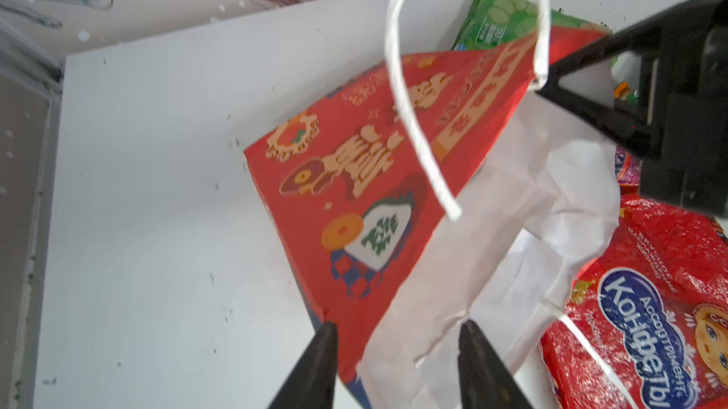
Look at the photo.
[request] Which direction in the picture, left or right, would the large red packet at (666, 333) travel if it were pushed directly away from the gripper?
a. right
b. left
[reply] a
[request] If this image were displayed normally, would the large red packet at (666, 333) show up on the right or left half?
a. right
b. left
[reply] a
